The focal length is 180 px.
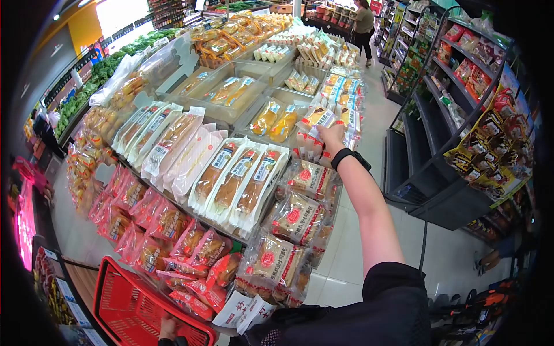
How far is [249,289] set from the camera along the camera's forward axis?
38.5cm

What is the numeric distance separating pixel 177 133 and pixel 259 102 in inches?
13.98

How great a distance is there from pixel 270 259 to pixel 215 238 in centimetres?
18.0

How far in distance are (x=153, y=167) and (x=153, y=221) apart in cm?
16.2

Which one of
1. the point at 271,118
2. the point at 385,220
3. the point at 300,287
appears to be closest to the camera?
the point at 385,220

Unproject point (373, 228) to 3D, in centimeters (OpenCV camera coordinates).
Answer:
(16.7, 10.2, 26.1)

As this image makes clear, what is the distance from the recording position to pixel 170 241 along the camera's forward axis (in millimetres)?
489

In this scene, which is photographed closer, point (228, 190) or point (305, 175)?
point (228, 190)

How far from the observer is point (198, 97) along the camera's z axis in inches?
23.80

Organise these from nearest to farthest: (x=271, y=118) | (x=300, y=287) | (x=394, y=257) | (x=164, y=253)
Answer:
(x=394, y=257)
(x=300, y=287)
(x=164, y=253)
(x=271, y=118)

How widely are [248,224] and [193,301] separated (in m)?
0.280

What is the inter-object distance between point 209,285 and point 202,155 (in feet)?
1.181

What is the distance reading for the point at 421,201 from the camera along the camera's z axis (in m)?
1.085

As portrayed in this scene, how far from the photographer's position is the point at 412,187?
3.554 feet

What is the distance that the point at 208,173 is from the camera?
454mm

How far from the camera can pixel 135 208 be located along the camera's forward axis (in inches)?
17.42

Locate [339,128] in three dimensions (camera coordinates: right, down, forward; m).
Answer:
(0.178, -0.118, 0.475)

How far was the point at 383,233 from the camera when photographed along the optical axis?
0.241 meters

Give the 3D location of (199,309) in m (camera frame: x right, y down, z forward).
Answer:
(-0.203, 0.368, 0.326)

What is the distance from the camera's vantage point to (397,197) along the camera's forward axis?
49.48 inches

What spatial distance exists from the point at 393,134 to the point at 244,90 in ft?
5.688

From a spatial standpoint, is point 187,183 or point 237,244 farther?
point 237,244

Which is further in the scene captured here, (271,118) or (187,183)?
(271,118)
